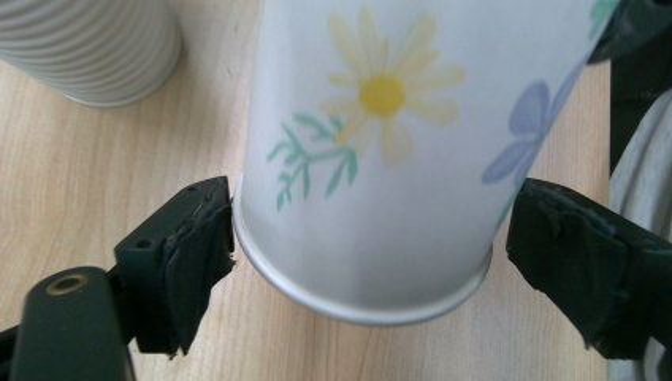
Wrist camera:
### Give the depth of pixel (171, 45) relative to the camera.
Somewhere near 17.2 cm.

### Let me know the depth of pixel (358, 250).
Its depth is about 6.6 cm.

### How far does the camera sit from pixel (91, 130)?
17.1 cm.

### Out of pixel (167, 156) and pixel (320, 181), which one is the farther away?
Pixel (167, 156) is the more distant one.

### Estimate depth: pixel (154, 338).
Pixel (154, 338) sits about 6.6 cm away.

### Quick sanity check: pixel (370, 353) more than 8.1 cm out from the camera? True or false?
true

